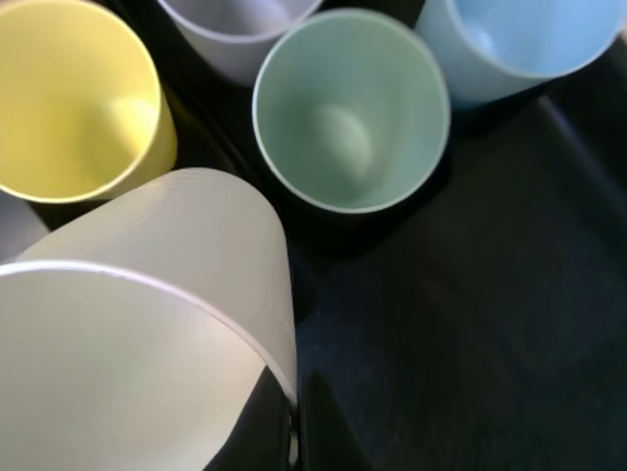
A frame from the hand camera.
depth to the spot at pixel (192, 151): 9.3 in.
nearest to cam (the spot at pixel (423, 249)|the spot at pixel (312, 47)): The spot at pixel (312, 47).
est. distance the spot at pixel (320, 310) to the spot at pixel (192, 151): 4.6 in.
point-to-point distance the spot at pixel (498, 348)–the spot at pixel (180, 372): 8.1 in.
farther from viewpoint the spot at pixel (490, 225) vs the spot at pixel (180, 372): The spot at pixel (490, 225).
